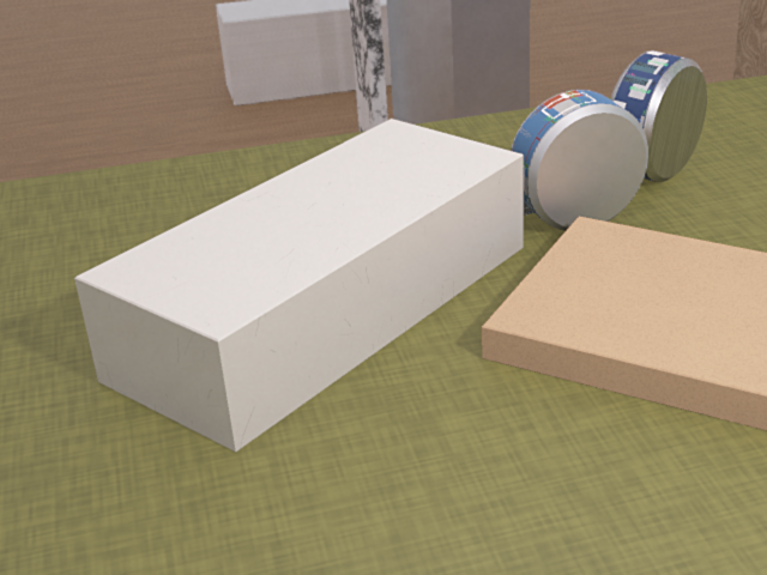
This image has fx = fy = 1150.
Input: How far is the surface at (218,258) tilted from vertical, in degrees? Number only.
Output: 90
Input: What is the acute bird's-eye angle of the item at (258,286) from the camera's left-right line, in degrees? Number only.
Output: 50
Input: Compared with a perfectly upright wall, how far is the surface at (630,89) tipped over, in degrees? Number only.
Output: 43
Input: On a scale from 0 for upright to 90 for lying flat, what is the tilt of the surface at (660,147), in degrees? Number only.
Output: 0
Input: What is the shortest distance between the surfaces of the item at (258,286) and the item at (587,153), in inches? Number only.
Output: 0.2
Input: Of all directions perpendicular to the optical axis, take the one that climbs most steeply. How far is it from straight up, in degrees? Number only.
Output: 30
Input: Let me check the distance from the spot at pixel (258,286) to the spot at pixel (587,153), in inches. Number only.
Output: 9.5
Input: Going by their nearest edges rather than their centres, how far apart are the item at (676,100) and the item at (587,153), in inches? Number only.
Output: 0.2
